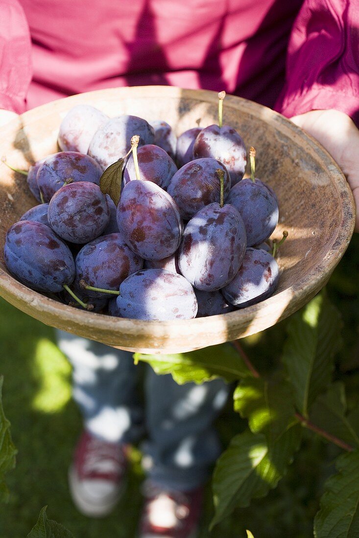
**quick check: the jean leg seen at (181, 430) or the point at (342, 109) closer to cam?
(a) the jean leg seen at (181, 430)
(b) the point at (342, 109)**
(b)

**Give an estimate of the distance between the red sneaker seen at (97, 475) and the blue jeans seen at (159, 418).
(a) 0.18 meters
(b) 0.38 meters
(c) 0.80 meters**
(a)

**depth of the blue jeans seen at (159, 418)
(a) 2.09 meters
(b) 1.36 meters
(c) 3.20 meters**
(b)

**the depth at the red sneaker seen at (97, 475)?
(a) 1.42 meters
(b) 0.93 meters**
(a)

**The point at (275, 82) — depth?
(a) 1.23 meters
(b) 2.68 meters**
(a)

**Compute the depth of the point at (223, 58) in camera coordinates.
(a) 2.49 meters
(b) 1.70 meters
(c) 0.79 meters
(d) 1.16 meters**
(d)

